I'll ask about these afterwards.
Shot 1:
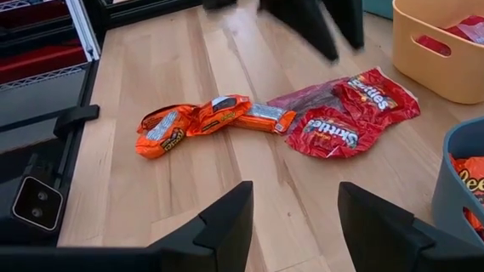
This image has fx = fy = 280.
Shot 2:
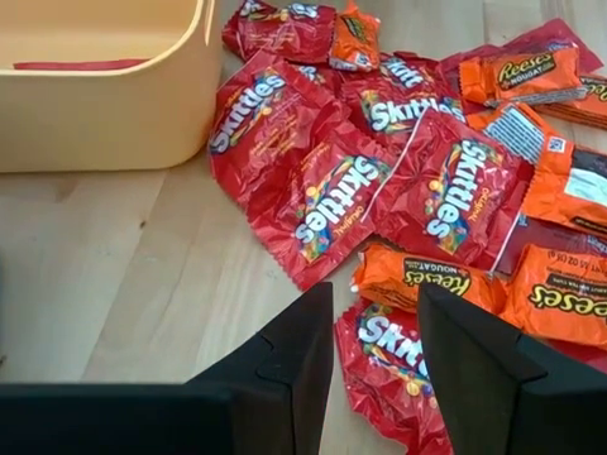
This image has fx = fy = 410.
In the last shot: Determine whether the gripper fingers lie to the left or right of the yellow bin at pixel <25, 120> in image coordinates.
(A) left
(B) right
B
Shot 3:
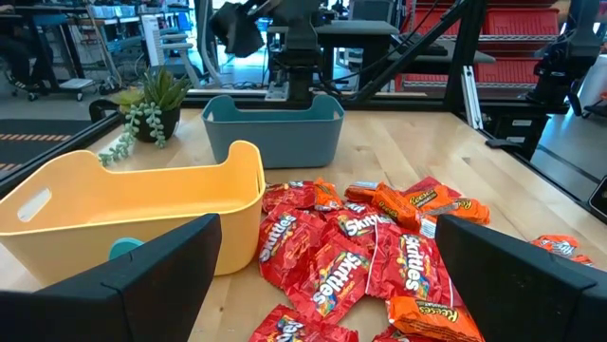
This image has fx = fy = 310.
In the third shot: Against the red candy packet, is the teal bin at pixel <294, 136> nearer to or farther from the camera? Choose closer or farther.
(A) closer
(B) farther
B
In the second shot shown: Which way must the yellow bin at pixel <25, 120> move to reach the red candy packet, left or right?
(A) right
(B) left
A
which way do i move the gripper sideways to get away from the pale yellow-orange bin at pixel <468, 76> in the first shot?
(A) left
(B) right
A
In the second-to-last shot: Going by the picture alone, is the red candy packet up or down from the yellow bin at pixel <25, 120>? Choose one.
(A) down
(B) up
A
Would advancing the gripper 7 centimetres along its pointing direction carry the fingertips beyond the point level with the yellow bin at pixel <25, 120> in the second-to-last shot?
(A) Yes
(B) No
B
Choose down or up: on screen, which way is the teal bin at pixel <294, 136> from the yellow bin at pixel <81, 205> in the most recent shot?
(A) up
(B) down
A
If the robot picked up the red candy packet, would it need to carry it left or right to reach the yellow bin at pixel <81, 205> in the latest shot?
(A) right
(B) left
B
